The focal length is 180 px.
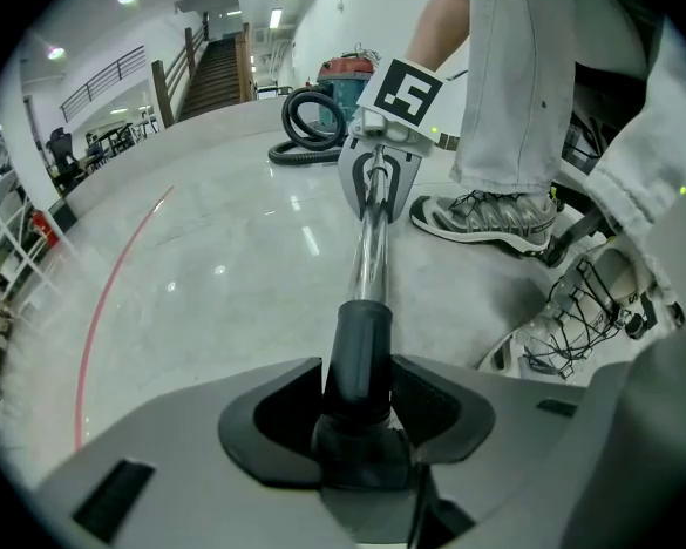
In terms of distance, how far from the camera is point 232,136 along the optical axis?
3.884 ft

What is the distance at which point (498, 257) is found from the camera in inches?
10.18

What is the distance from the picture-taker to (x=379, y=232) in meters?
0.190

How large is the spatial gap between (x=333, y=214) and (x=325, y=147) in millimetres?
516

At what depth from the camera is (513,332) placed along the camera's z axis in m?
0.156

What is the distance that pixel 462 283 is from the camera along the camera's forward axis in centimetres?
22.6

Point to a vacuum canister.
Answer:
[353,67]

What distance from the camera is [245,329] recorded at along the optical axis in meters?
0.189

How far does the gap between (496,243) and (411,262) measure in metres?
0.216

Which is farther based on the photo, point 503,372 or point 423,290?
point 423,290

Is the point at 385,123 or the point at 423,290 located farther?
the point at 423,290

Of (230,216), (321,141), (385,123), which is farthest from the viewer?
(321,141)

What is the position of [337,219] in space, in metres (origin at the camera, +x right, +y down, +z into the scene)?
(-0.011, -0.102, 0.321)

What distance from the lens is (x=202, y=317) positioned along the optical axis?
19.5cm

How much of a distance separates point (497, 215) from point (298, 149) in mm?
804

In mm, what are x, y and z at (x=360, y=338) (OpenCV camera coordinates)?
(11, 42, 112)

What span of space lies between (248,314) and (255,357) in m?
0.054

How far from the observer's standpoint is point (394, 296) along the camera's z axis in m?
0.216
